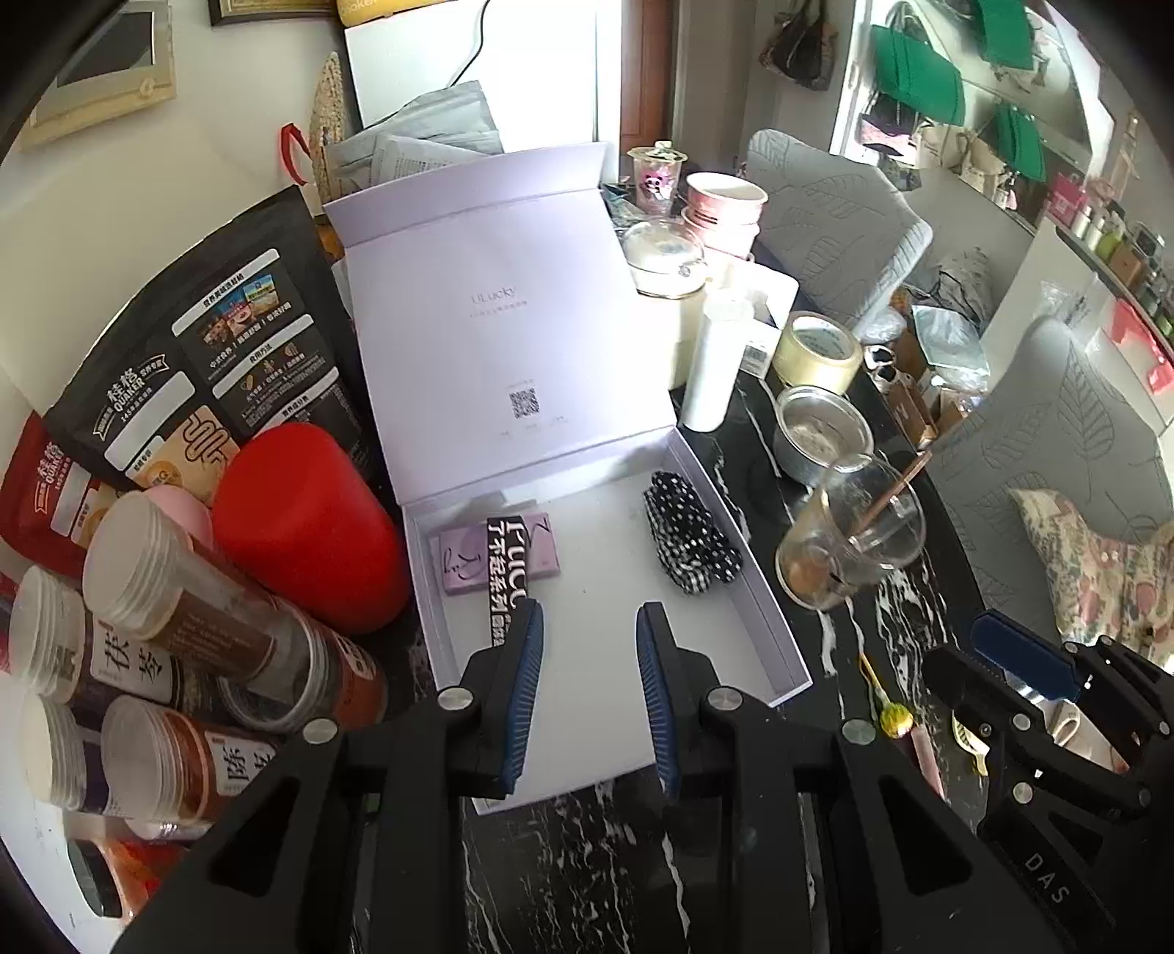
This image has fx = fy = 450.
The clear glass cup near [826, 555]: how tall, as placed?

About 4.4 inches

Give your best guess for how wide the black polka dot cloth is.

About 1.9 inches

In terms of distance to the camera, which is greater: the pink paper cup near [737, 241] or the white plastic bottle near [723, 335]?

The pink paper cup

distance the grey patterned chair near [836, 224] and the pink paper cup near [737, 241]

About 11.7 inches

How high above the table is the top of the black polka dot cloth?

About 2.0 inches

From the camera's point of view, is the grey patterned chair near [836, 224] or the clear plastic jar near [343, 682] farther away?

The grey patterned chair

